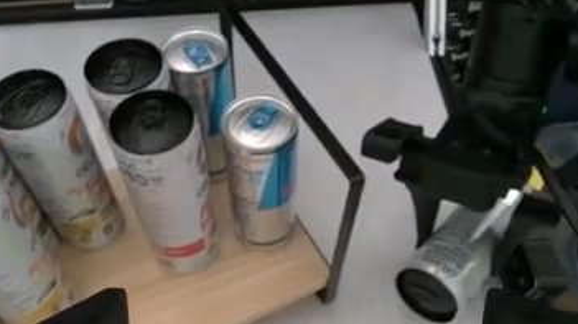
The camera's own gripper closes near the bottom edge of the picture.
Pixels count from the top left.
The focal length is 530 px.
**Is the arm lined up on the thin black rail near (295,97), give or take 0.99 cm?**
Nope.

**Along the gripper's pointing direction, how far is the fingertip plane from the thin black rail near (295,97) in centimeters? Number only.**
27.5

